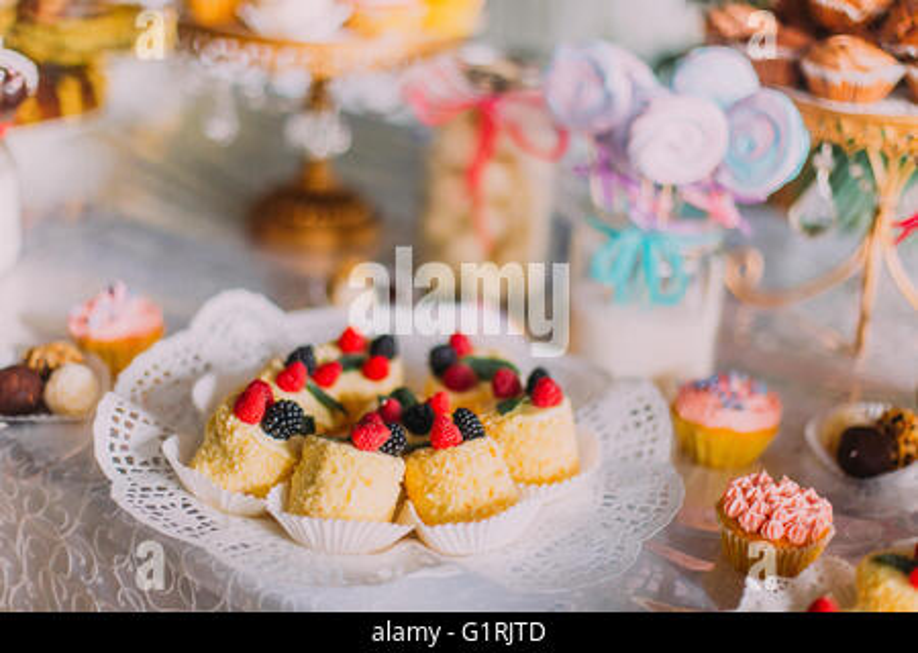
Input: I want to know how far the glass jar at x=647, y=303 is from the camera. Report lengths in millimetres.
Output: 976 mm
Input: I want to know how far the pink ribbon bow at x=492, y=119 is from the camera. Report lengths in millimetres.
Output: 1056 mm
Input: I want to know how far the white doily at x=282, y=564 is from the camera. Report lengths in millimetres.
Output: 788 mm
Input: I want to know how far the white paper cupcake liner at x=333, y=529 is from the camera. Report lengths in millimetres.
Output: 792 mm
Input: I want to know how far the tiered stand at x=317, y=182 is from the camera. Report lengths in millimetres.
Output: 1227 mm
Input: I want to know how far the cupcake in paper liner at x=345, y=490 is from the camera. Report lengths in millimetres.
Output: 797 mm
